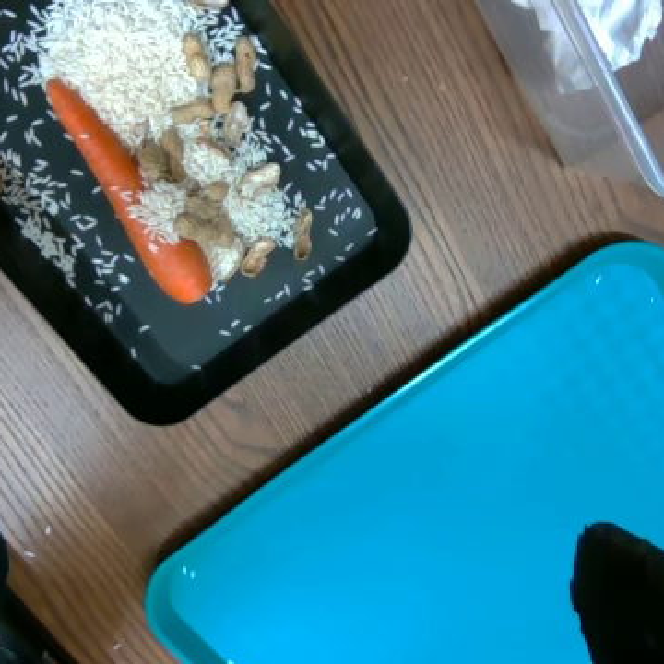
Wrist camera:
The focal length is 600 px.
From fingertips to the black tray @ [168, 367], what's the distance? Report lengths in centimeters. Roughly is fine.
28 cm
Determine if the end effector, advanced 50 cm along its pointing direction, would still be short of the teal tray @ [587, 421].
no
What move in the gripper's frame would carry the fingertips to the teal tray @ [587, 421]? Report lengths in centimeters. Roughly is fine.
right 20 cm, then down 16 cm, then forward 26 cm
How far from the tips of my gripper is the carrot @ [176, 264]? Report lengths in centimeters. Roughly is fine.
25 cm
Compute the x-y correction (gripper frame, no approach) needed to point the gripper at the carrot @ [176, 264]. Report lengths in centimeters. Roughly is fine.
left 6 cm, then down 4 cm
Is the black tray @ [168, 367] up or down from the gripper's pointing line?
down
